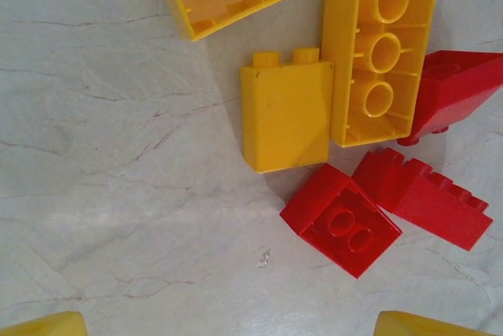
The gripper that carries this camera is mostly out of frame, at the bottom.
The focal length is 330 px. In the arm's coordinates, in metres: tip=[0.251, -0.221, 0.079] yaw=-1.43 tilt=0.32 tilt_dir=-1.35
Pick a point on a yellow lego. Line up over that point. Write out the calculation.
Yellow lego: pixel (286, 98)
Where the gripper would land: (183, 226)
Gap right in the picture ≈ 0.037 m
Gap up in the picture ≈ 0.055 m
Picture right, in the arm's axes = (cos(yaw), sin(yaw)) = (cos(-1.43), sin(-1.43)) = (0.140, -0.990)
Picture up, in the arm's axes = (-sin(yaw), cos(yaw)) = (0.990, 0.140)
Move = gap right × picture right + gap up × picture up = 0.037 × (0.140, -0.990) + 0.055 × (0.990, 0.140) = (0.060, -0.029) m
Goal = tip + move = (0.251, -0.221) + (0.060, -0.029) = (0.311, -0.250) m
Length of the move = √(0.060² + (-0.029)²) = 0.067 m
Lined up already (within 0.02 m)? 0.067 ≥ 0.02, so no
